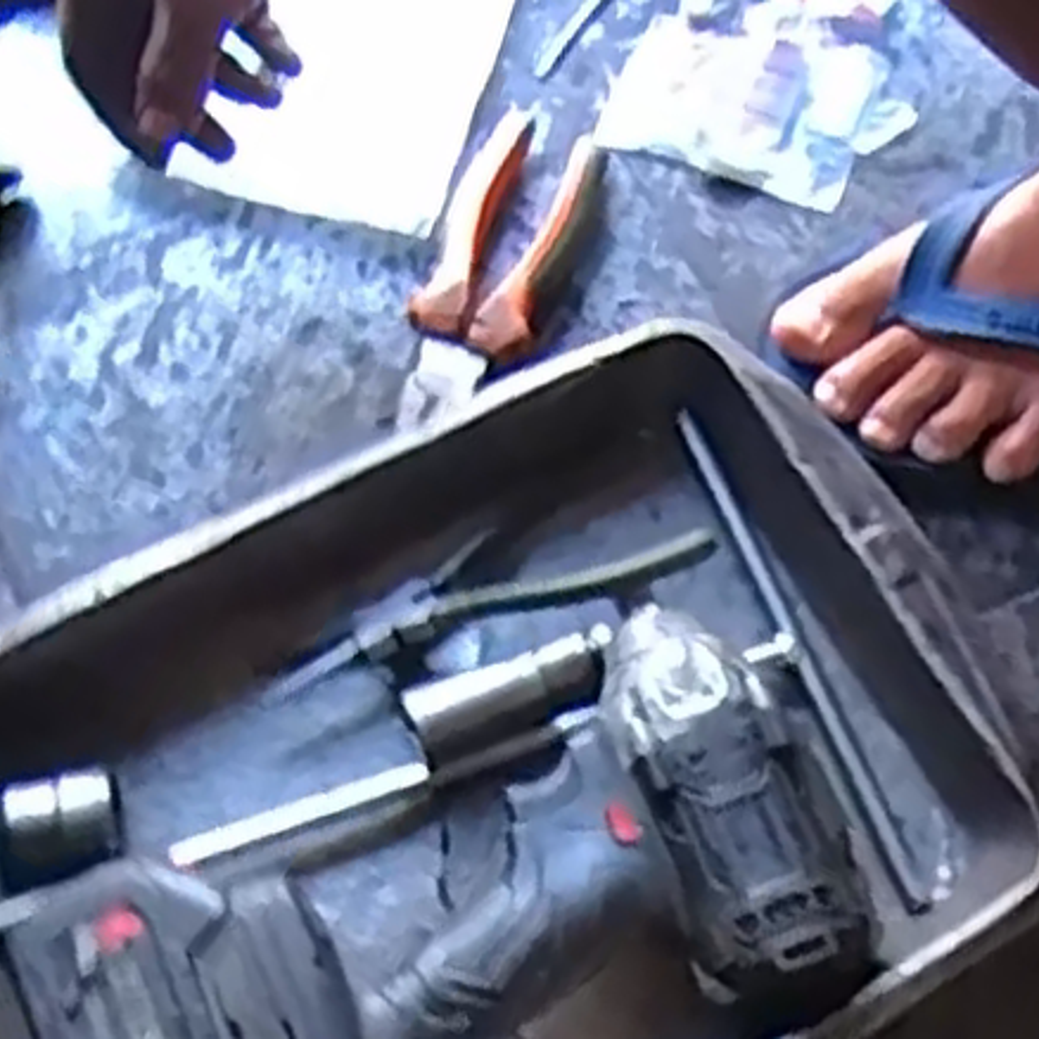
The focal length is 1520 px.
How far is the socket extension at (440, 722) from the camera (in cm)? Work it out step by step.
Edge pixels: (166, 848), (592, 700)
True span parallel to the image plane ≈ 15.8 cm
Span in pixels = √((592 − 166)² + (848 − 700)²) = 451 px
Depth = focal length × true span / span in pixels = 1520 × 15.8 / 451 = 53.3 cm
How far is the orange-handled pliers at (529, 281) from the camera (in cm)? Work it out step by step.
Edge pixels: (532, 113), (401, 431)
True span parallel to the image plane ≈ 14.0 cm
Span in pixels = √((532 − 401)² + (431 − 113)²) = 344 px
Depth = focal length × true span / span in pixels = 1520 × 14.0 / 344 = 61.9 cm
